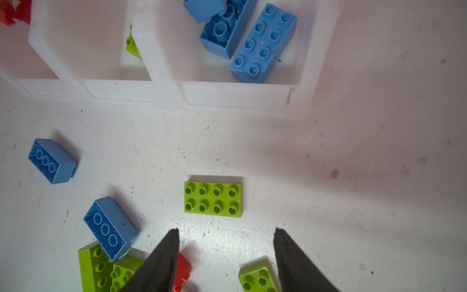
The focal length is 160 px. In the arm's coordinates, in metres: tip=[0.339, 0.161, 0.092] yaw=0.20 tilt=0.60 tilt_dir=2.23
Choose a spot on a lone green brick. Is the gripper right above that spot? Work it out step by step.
Lone green brick: at (213, 199)
Going straight down, the gripper lands at: (244, 202)
Offset right in the picture ≈ -0.031 m
Offset up in the picture ≈ 0.002 m
Picture right, in the arm's axes = (cos(yaw), sin(yaw)) = (cos(0.20), sin(0.20)) = (0.980, 0.199)
Picture up, in the arm's axes = (-sin(yaw), cos(yaw)) = (-0.199, 0.980)
Move = offset right · picture right + offset up · picture up = -0.031 · (0.980, 0.199) + 0.002 · (-0.199, 0.980) = (-0.031, -0.004) m
Goal = tip + move = (0.339, 0.161) + (-0.031, -0.004) = (0.308, 0.157) m
Distance to move = √((-0.031)² + (-0.004)²) = 0.031 m
Lined up (within 0.02 m)? 0.031 ≥ 0.02, so no
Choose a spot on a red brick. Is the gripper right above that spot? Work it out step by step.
Red brick: at (183, 270)
Going straight down, the gripper lands at: (244, 202)
Offset right in the picture ≈ -0.066 m
Offset up in the picture ≈ -0.070 m
Picture right, in the arm's axes = (cos(yaw), sin(yaw)) = (cos(0.20), sin(0.20)) = (0.980, 0.199)
Picture up, in the arm's axes = (-sin(yaw), cos(yaw)) = (-0.199, 0.980)
Move = offset right · picture right + offset up · picture up = -0.066 · (0.980, 0.199) + (-0.070) · (-0.199, 0.980) = (-0.051, -0.082) m
Goal = tip + move = (0.339, 0.161) + (-0.051, -0.082) = (0.288, 0.079) m
Distance to move = √((-0.051)² + (-0.082)²) = 0.097 m
Lined up (within 0.02 m)? 0.097 ≥ 0.02, so no
